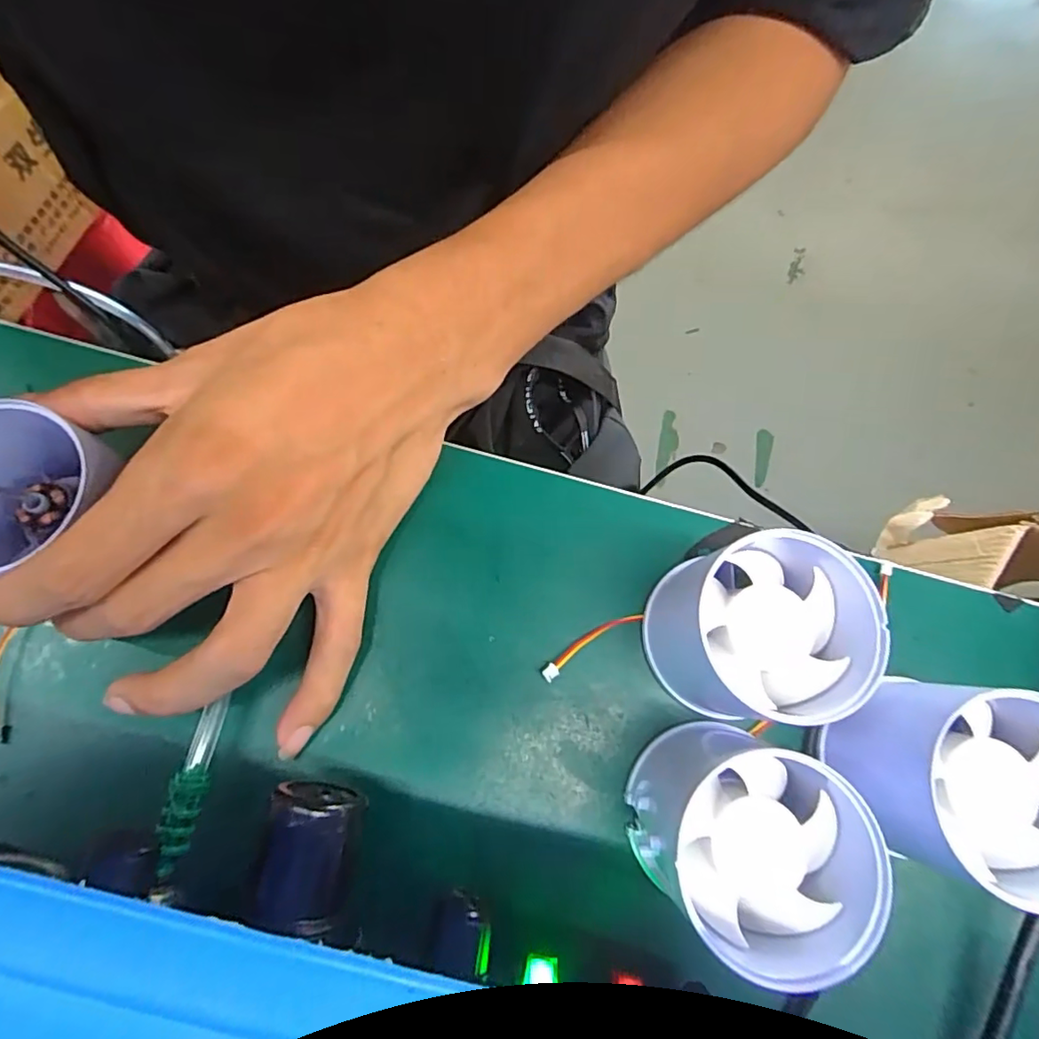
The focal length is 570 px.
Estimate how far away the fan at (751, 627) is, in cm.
17.7
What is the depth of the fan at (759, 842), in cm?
16.0
